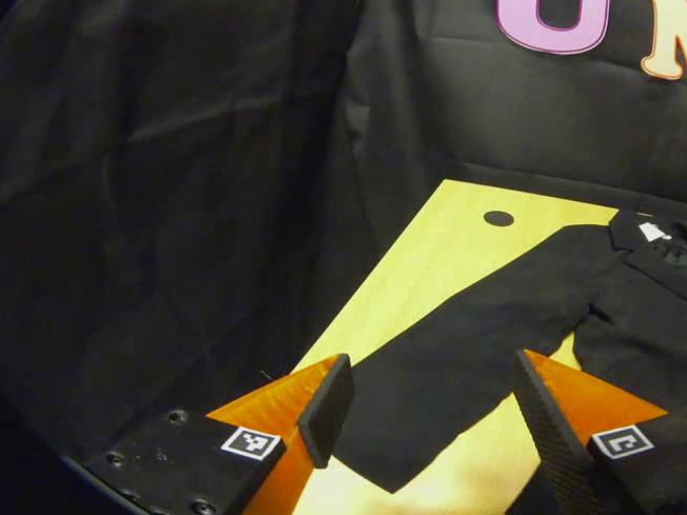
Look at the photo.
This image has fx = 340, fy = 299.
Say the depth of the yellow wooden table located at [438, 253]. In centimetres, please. 43.3
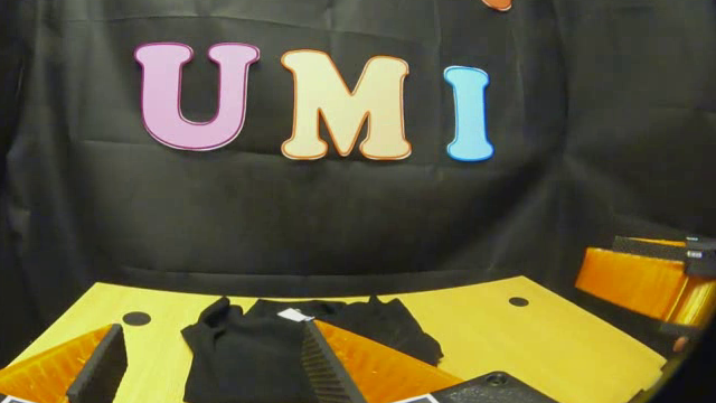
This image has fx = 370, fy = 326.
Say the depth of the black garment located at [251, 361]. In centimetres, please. 44.9
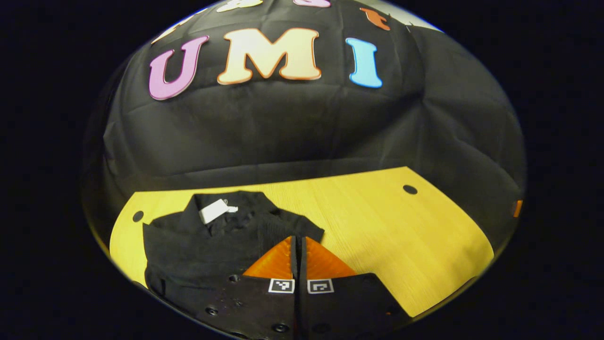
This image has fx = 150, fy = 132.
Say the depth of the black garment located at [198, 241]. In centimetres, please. 19.9
